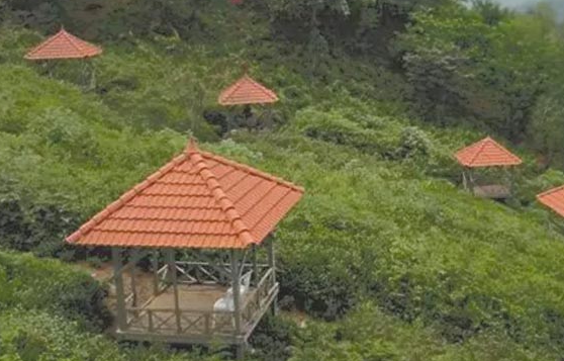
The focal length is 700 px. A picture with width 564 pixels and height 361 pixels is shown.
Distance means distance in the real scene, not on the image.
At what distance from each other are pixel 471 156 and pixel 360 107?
708cm

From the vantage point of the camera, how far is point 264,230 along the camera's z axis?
1062 cm

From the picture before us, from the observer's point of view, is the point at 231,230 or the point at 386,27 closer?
the point at 231,230

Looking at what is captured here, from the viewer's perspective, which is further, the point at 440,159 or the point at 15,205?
the point at 440,159

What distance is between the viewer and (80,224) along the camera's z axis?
13651 millimetres

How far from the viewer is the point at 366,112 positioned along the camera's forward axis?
30.2 meters

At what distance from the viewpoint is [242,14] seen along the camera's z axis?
120 ft

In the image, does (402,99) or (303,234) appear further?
(402,99)

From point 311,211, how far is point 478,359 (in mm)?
6286

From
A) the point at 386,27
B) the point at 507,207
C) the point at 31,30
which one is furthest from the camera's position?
the point at 386,27

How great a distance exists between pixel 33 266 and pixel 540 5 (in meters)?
27.6

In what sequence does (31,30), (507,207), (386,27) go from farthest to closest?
(386,27)
(31,30)
(507,207)

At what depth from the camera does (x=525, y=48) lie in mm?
35343

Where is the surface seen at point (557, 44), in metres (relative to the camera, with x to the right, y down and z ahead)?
(14.55, -7.20, 35.50)

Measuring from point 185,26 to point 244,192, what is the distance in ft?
81.3

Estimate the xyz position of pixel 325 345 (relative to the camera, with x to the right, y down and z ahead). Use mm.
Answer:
(681, 2523, 10595)

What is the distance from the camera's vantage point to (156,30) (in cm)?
3356

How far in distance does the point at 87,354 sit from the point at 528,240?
41.0 ft

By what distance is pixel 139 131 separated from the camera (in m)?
21.2

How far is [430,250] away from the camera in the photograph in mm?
14822

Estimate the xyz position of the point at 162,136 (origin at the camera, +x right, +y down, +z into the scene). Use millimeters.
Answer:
(-3310, -1241, 20418)

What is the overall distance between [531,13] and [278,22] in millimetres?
14393

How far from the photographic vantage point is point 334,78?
33.3m
